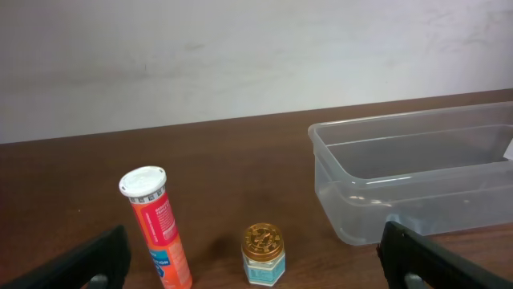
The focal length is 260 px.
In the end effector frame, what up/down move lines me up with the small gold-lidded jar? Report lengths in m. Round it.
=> down: 0.12 metres
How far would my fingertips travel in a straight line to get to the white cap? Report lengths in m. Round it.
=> approx. 0.13 metres
